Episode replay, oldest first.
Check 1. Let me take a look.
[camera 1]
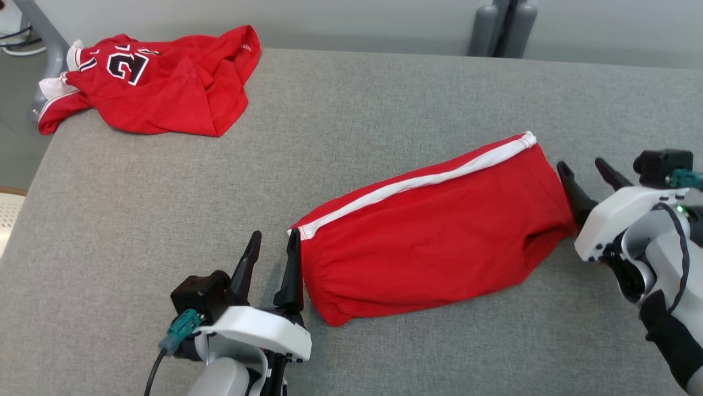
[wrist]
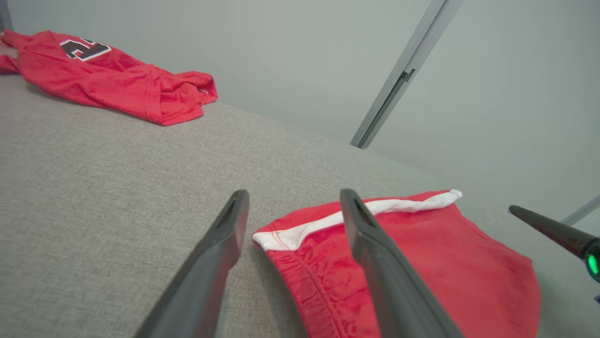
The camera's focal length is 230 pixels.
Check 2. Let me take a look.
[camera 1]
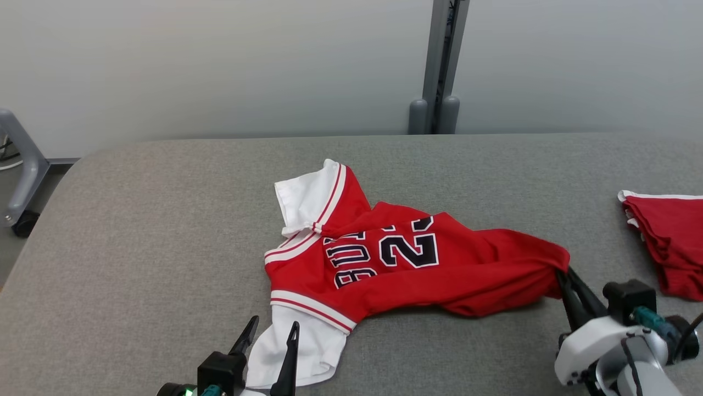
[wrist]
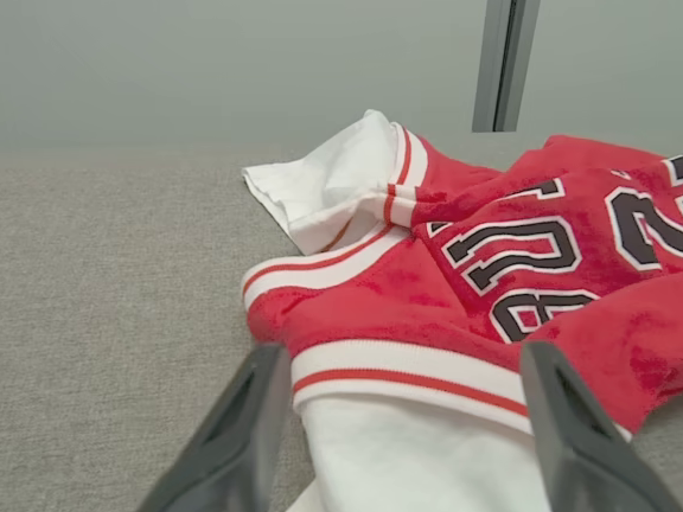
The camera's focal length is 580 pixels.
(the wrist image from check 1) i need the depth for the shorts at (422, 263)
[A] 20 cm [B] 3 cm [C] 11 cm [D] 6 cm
[A] 20 cm
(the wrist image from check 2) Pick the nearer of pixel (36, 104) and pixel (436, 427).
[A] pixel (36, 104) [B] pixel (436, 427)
[B] pixel (436, 427)
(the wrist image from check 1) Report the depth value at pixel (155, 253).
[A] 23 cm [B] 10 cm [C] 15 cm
[C] 15 cm
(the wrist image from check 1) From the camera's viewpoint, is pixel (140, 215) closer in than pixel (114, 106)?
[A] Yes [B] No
[A] Yes
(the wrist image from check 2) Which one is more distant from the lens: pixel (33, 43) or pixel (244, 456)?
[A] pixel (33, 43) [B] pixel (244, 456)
[A] pixel (33, 43)
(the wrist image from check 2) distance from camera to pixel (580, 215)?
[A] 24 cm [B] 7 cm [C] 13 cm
[A] 24 cm
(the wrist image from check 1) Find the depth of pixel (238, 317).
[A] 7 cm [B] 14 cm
[B] 14 cm
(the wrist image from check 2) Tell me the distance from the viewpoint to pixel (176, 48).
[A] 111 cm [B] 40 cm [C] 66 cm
[C] 66 cm
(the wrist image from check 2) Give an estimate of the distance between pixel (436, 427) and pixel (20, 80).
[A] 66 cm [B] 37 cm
[A] 66 cm
